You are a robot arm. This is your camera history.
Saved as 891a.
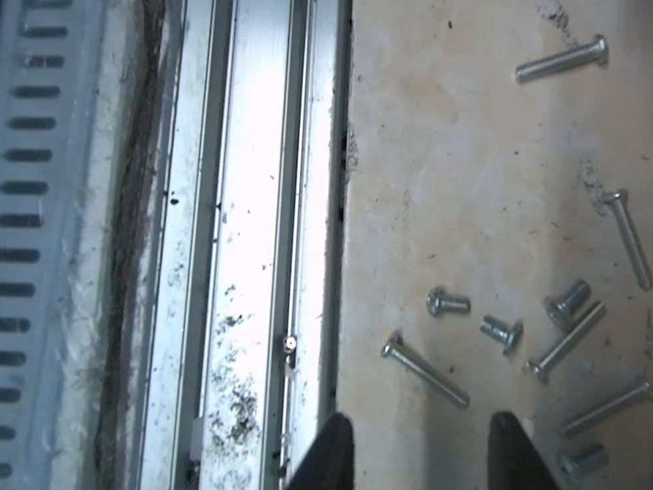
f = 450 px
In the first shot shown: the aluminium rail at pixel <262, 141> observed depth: 6.7 inches
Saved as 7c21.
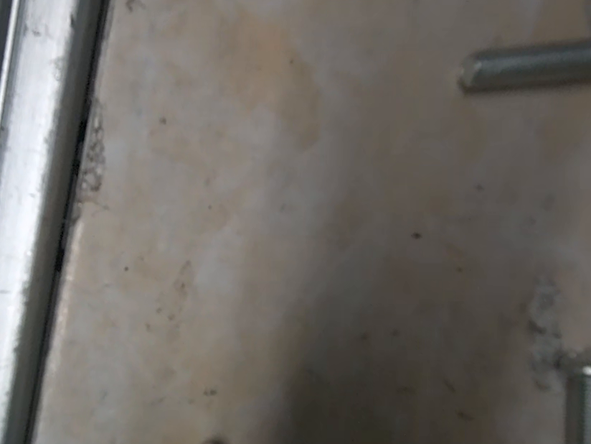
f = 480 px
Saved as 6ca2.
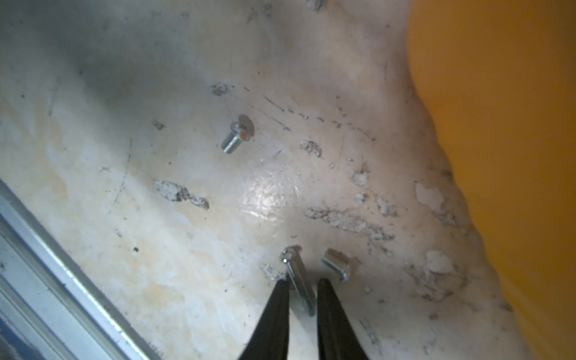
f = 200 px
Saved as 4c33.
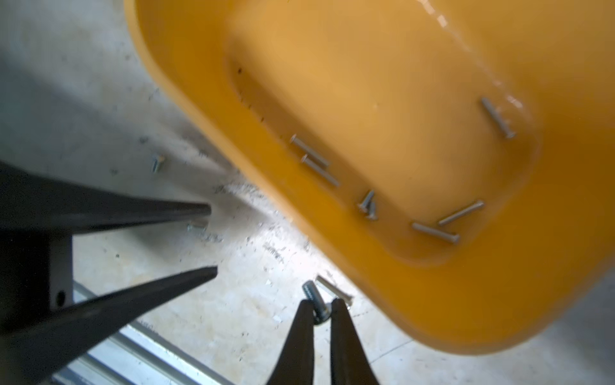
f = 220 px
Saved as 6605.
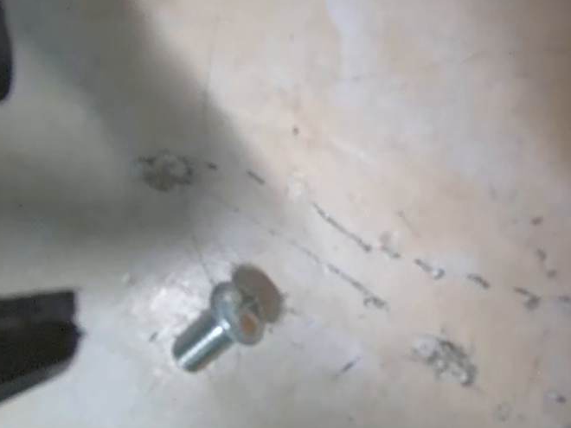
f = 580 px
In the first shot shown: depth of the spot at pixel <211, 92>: 6.8 inches
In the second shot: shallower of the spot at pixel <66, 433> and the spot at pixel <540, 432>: the spot at pixel <66, 433>
